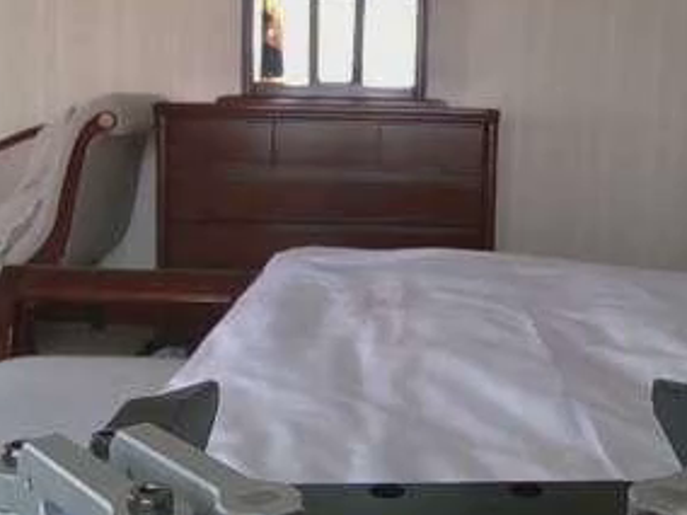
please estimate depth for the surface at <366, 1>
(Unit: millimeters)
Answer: 3545 mm
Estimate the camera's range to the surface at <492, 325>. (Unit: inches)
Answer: 47.2 in
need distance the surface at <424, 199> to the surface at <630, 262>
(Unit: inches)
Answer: 39.2 in
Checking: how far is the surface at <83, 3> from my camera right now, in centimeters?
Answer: 361.5 cm
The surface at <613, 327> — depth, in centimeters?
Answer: 122.6 cm
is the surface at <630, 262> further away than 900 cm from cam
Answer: no
